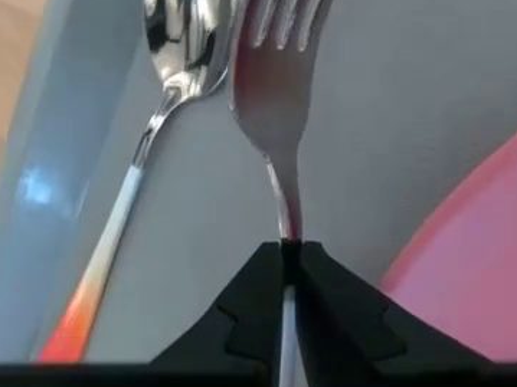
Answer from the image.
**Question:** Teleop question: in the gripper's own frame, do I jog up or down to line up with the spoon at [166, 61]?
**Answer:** It's up.

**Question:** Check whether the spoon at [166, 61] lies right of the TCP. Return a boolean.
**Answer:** False

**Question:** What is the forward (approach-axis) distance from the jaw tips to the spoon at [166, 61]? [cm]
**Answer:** About 5.0 cm along the axis.

